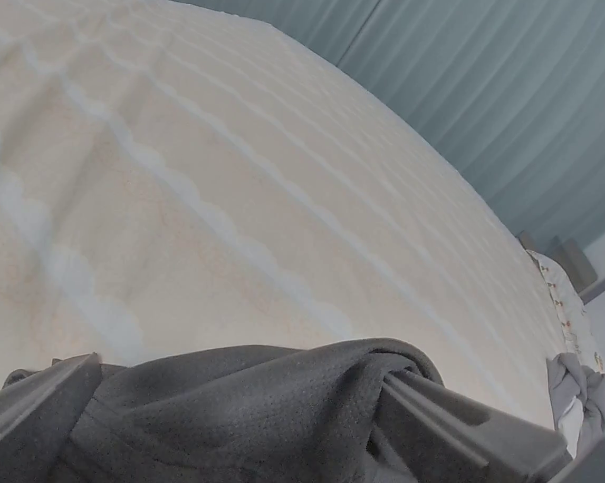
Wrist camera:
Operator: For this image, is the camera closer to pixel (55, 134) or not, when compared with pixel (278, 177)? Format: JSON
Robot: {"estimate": true}
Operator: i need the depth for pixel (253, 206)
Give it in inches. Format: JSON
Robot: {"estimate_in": 6.5}
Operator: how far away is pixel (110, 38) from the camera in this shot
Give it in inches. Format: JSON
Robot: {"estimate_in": 7.6}
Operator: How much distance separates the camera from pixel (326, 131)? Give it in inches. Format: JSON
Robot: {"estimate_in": 13.0}
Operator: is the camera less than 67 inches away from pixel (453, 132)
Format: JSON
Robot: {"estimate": true}
